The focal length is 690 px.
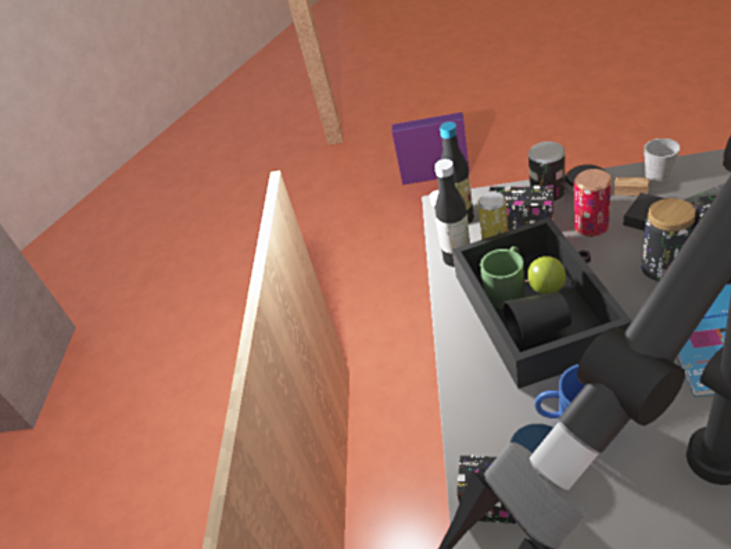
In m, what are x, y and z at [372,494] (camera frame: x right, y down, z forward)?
(0.017, 0.564, 1.747)

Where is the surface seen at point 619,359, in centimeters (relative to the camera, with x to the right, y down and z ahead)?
(21.9, 7.4, 59.6)

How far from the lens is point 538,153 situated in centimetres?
143.1

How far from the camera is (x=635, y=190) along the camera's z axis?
4.693 feet

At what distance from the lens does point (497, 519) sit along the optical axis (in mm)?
982

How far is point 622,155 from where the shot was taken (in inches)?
100.12

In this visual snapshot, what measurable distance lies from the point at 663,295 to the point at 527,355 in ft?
1.695

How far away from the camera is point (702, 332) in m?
1.142

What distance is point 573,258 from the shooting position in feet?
4.080

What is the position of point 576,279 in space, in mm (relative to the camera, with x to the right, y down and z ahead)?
(385, 9, 1263)

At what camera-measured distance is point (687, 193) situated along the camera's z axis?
141.6cm

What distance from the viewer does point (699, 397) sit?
1.074m

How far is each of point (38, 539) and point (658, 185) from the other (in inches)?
71.01

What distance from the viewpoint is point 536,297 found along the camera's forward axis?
1.182 meters
